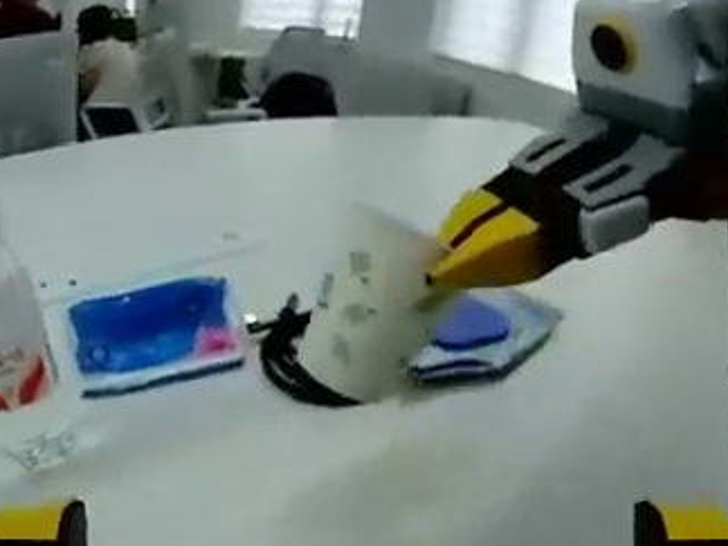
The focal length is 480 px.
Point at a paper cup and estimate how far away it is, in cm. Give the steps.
Pixel: (378, 313)
Endpoints: (337, 391), (414, 229)
Apparent span = √((414 - 337)² + (391 - 229)²) = 179 px
True span ≈ 8.2 cm
Depth = focal length × true span / apparent span = 480 × 8.2 / 179 = 22.0 cm
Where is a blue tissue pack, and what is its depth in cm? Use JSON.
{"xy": [167, 331], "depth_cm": 36.3}
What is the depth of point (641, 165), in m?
0.19
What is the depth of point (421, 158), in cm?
89.0
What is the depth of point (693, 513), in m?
0.08
